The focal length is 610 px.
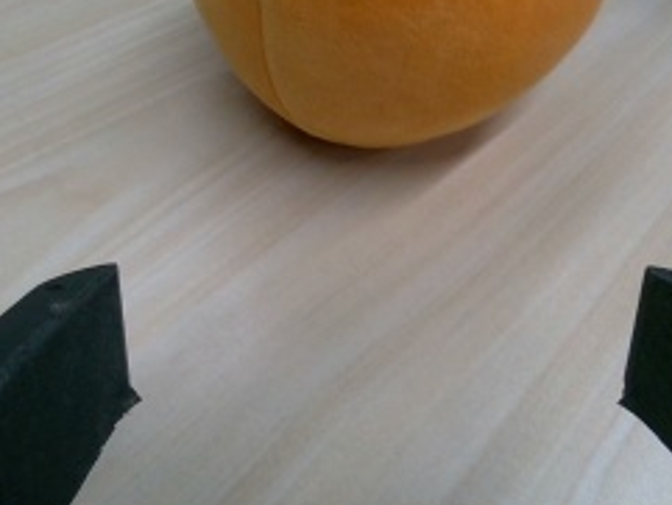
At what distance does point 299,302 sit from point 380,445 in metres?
0.046

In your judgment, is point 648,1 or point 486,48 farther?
point 648,1

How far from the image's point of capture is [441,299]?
0.586ft

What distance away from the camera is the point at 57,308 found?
3.06 inches

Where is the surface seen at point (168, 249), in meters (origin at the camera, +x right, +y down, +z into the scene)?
(-0.050, -0.001, 0.179)

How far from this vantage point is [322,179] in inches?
7.96

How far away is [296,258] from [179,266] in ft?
0.113

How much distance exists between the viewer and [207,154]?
204 mm

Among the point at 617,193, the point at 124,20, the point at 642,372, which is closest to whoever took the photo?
the point at 642,372

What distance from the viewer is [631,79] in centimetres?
25.5

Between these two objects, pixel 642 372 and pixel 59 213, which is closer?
pixel 642 372

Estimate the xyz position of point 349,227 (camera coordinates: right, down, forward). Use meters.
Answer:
(0.004, -0.008, 0.192)

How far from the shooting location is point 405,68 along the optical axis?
6.04 inches

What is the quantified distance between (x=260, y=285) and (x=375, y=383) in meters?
0.043

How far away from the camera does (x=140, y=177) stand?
195 mm

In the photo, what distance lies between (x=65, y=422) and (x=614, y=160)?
0.209 m

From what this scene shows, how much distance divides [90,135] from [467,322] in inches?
5.44

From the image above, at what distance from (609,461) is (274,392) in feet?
0.286

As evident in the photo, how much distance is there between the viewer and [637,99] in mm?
248

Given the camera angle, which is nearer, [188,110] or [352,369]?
[352,369]

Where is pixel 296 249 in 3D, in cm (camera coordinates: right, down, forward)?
(-1.2, -0.1, 18.4)

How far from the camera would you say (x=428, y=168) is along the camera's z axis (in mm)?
211

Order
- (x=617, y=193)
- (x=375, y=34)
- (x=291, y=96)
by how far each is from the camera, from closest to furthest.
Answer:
1. (x=375, y=34)
2. (x=291, y=96)
3. (x=617, y=193)
